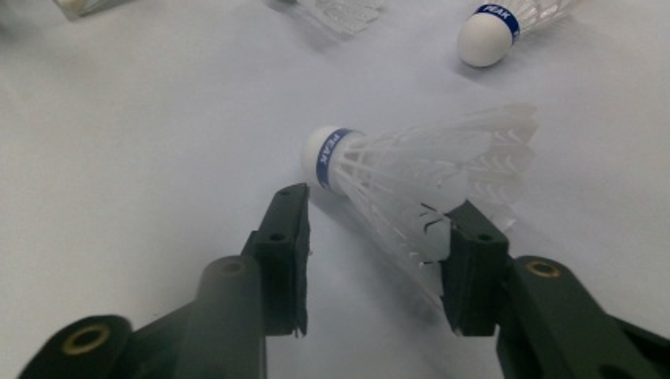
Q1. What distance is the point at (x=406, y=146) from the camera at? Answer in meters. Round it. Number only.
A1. 0.09

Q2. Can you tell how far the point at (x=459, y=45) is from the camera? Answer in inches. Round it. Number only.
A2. 7

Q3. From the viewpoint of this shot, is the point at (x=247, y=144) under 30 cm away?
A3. Yes.

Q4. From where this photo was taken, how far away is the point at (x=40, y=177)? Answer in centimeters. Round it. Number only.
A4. 17

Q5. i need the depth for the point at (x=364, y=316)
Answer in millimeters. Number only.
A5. 116

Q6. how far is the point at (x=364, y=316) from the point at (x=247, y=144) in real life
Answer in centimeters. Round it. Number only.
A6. 10

